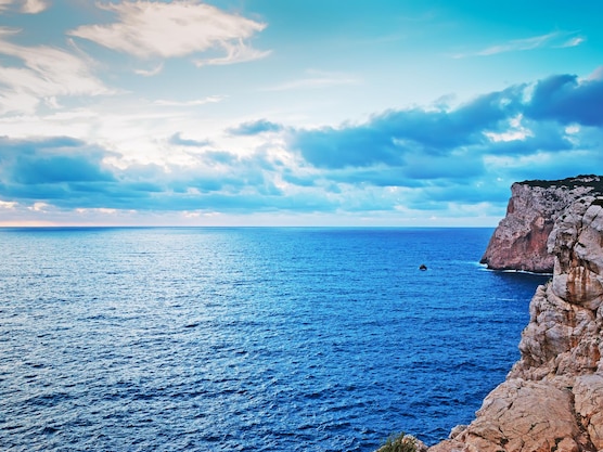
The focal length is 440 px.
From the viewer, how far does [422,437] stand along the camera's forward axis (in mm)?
42595

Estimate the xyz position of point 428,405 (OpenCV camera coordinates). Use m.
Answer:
(14.43, 20.39, 49.33)

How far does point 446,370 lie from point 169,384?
3675 cm

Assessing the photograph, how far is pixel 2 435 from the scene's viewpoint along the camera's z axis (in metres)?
42.7

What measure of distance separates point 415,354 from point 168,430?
37.2 m

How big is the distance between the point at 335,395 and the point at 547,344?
79.1 feet

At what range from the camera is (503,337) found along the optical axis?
7362 cm

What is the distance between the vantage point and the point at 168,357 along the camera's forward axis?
215ft

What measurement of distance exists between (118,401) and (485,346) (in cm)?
5362

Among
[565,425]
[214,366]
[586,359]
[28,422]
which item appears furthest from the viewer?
[214,366]

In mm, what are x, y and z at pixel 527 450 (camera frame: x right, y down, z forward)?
(9709, 9644, 18675)

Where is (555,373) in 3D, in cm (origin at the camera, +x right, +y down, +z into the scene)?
(2193, 1273, 3749)

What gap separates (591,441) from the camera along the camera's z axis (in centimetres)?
1838

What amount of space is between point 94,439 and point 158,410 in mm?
7405

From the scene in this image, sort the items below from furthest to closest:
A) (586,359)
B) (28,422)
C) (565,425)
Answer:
1. (28,422)
2. (586,359)
3. (565,425)

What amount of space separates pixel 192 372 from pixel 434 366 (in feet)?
110

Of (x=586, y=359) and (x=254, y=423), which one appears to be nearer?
(x=586, y=359)

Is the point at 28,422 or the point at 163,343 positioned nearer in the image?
the point at 28,422

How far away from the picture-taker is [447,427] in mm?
44447

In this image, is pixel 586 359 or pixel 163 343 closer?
pixel 586 359

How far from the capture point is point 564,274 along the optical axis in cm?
4100

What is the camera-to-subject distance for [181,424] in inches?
1796

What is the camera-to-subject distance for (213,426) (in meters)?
45.3
